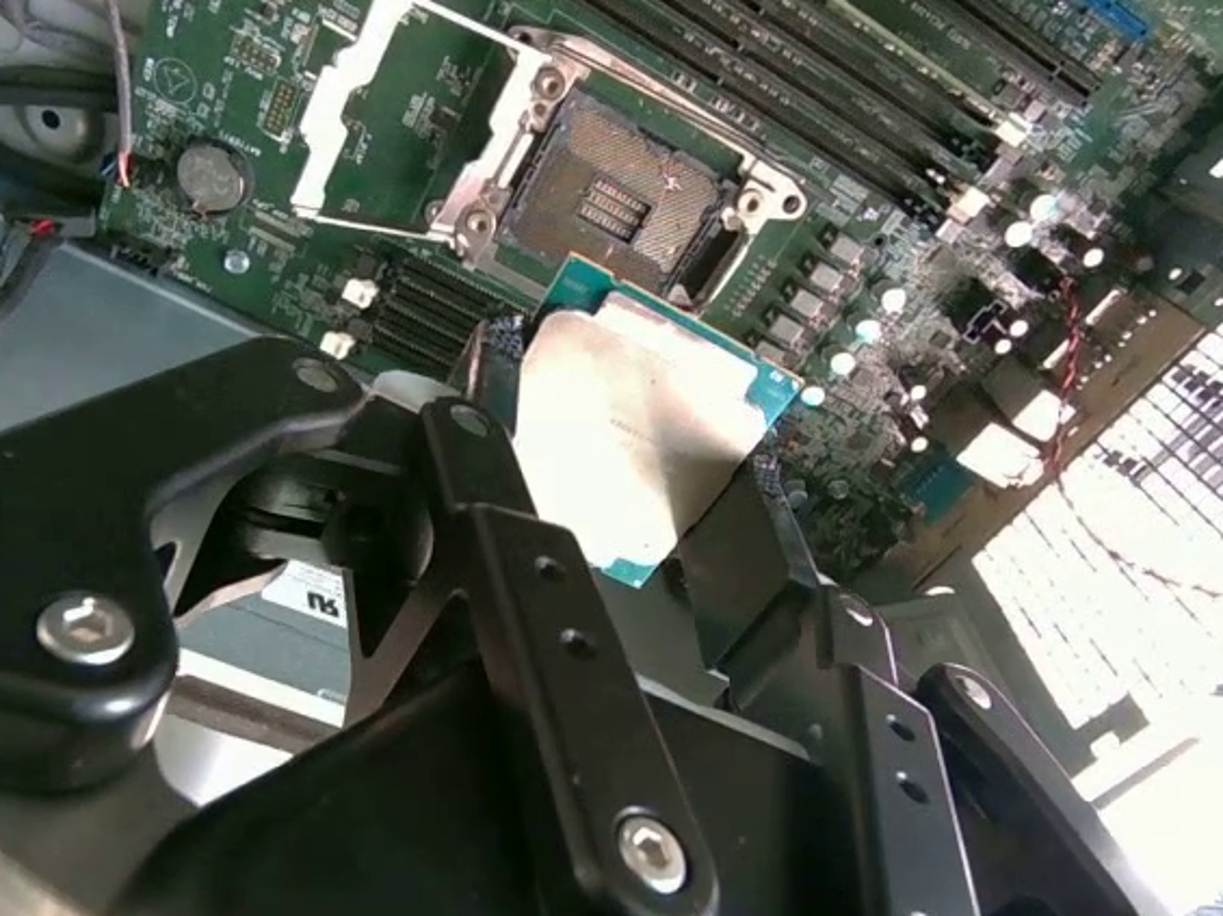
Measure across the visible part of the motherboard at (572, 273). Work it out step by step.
True size ≈ 31.7 cm
Edges: (159, 273), (1146, 273)
Size in pixels = 1146 - 159 = 987 px
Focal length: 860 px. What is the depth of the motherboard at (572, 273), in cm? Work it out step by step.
Distance = focal length × true size / size in pixels = 860 × 31.7 / 987 = 27.6 cm
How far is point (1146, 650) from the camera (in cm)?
22.6
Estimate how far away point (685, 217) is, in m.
0.266
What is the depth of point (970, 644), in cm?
27.1
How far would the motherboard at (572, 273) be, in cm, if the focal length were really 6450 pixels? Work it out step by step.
Distance = focal length × true size / size in pixels = 6450 × 31.7 / 987 = 207.2 cm
